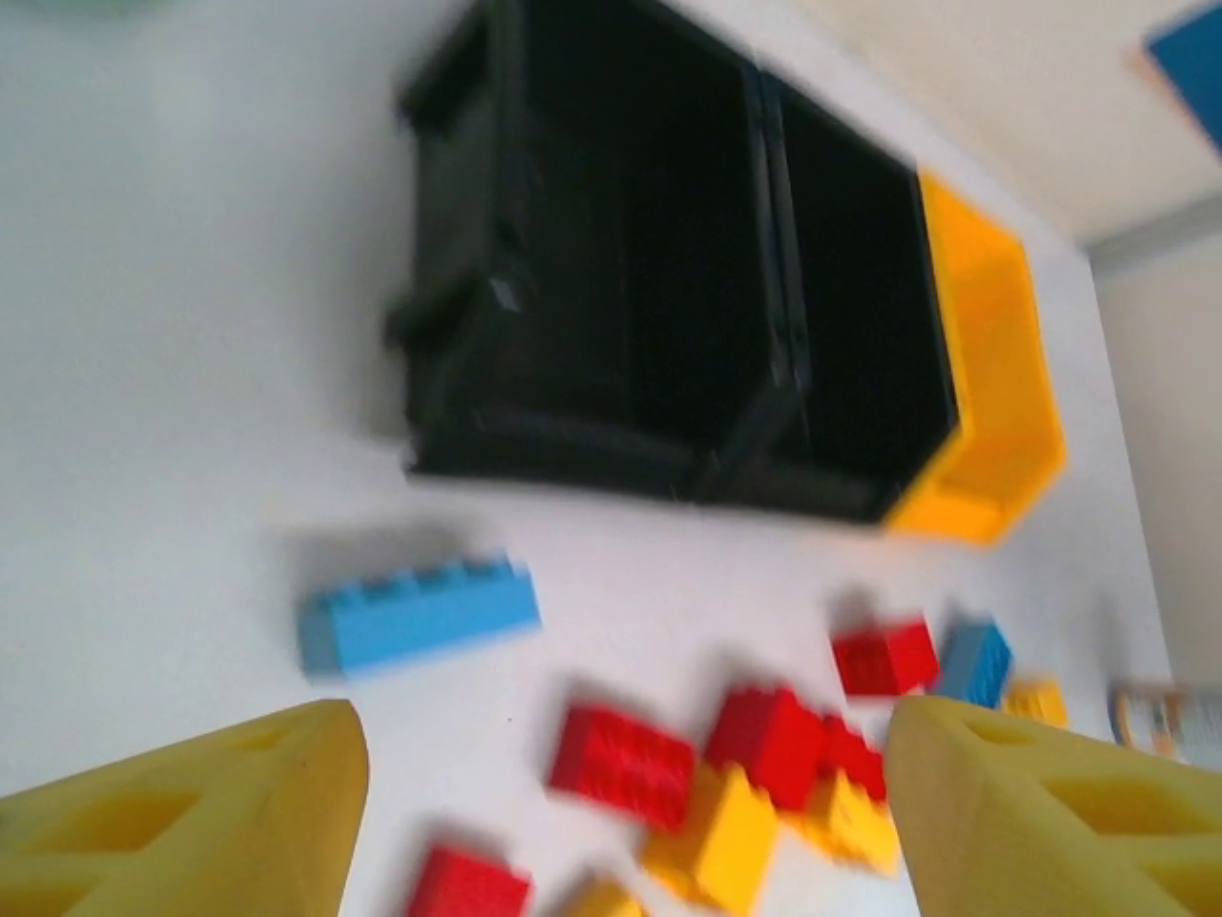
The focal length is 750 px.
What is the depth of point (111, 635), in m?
0.191
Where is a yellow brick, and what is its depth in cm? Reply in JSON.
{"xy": [715, 864], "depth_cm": 25.5}
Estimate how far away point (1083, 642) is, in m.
0.561
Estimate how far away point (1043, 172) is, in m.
0.700
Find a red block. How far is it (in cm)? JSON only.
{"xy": [617, 763], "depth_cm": 25.4}
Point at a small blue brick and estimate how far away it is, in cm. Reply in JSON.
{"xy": [405, 616], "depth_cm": 20.8}
